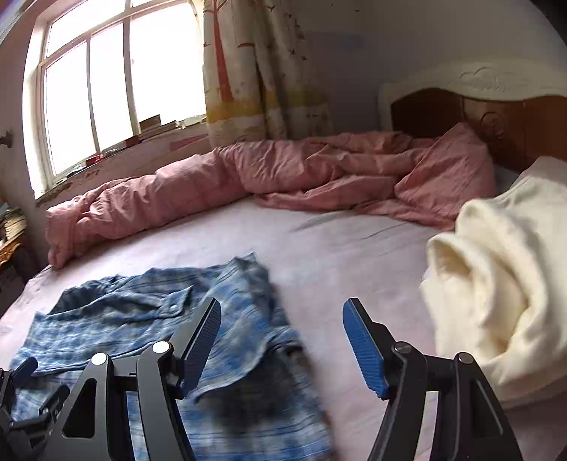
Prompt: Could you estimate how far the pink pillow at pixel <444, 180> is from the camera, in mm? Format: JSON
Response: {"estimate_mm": 436}

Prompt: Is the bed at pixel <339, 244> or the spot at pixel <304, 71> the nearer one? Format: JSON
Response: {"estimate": "bed at pixel <339, 244>"}

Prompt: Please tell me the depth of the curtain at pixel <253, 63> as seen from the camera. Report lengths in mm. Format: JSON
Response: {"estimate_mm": 804}

